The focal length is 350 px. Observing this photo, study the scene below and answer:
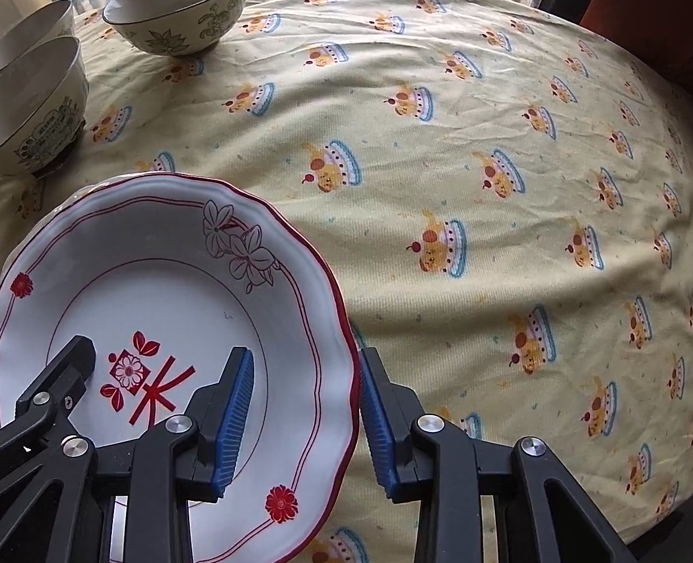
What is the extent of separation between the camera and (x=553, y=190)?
21.8 cm

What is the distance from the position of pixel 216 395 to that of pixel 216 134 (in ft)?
0.599

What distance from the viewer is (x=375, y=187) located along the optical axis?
0.672ft

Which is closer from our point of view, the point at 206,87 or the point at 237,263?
the point at 237,263

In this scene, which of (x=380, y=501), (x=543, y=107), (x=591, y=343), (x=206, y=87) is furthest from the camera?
(x=543, y=107)

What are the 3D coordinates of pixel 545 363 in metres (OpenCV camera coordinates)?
(0.122, 0.050, 0.183)

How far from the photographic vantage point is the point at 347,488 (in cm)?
15.6

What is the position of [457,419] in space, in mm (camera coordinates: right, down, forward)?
(61, 74, 171)

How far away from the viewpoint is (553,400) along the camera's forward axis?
177 mm

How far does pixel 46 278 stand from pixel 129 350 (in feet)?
0.184

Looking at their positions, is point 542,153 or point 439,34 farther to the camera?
point 439,34

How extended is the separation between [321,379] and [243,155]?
15.6 centimetres

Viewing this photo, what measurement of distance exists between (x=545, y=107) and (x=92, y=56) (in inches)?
17.64

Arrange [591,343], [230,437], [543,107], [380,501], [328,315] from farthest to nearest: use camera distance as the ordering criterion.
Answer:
1. [543,107]
2. [591,343]
3. [380,501]
4. [328,315]
5. [230,437]

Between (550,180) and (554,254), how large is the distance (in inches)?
2.38

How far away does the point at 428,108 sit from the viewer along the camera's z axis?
0.230 metres

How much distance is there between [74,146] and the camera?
0.198 m

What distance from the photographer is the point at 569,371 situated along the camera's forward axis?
0.183m

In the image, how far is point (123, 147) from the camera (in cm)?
20.1

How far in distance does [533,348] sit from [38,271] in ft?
0.874

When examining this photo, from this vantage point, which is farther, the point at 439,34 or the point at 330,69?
the point at 439,34

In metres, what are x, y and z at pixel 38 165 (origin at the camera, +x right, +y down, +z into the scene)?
(-0.213, -0.081, 0.162)

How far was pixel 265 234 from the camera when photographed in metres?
0.115
